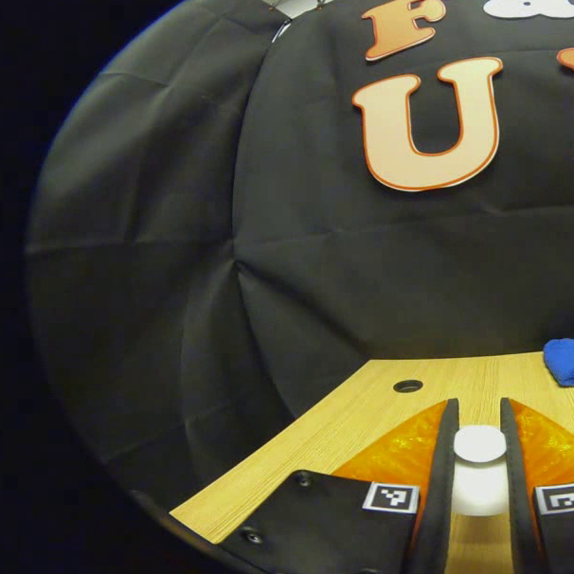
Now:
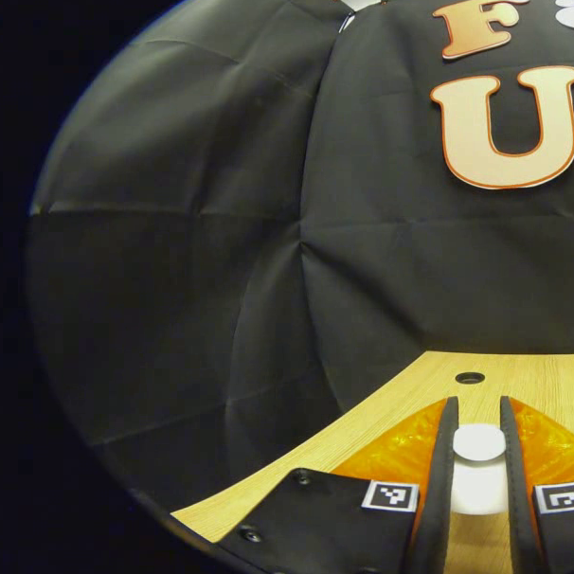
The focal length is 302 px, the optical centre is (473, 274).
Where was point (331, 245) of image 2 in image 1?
[265, 260]
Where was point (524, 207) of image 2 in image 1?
[449, 207]
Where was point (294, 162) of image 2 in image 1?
[224, 180]
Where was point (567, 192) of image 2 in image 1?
[493, 188]
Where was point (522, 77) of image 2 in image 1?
[442, 72]
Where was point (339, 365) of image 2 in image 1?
[287, 378]
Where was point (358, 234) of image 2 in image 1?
[288, 247]
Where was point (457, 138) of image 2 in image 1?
[377, 142]
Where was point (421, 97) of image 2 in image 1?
[344, 102]
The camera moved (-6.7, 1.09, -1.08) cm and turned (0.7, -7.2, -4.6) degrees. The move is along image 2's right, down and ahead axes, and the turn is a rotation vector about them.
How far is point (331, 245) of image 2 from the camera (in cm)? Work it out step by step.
In image 1: (265, 260)
Lens distortion: too large to triangulate
Depth by eye ~ 61.5 cm
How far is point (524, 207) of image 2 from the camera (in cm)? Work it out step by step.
In image 1: (449, 207)
Lens distortion: too large to triangulate
Depth by eye ~ 57.1 cm
